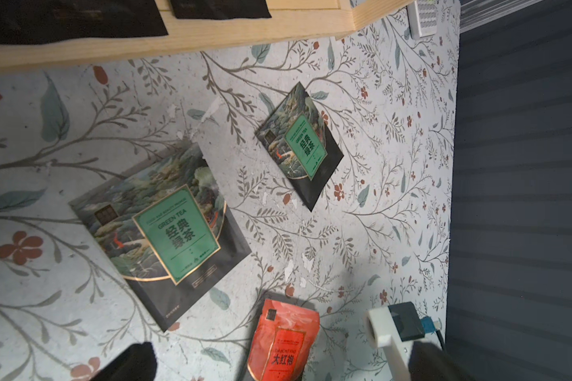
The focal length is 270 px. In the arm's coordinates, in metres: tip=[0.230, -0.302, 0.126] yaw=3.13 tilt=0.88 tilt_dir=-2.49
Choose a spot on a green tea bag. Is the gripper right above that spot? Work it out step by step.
Green tea bag: at (164, 228)
Spot straight below the gripper: (162, 291)
Error right in the image ≈ 0.000 m
Error up in the image ≈ 0.038 m
Image right, in the arm's axes = (cos(yaw), sin(yaw)) = (cos(3.13), sin(3.13)) = (-1.000, 0.012)
Image up, in the arm's axes = (-sin(yaw), cos(yaw)) = (-0.012, -1.000)
Move = error right * image right + error up * image up = 0.000 * (-1.000, 0.012) + 0.038 * (-0.012, -1.000) = (0.000, -0.038) m
Goal = tip + move = (0.230, -0.302) + (0.000, -0.038) = (0.230, -0.340) m
Length of the move = sqrt(0.000^2 + (-0.038)^2) = 0.038 m
Lined up (within 0.02 m)? 0.038 >= 0.02, so no
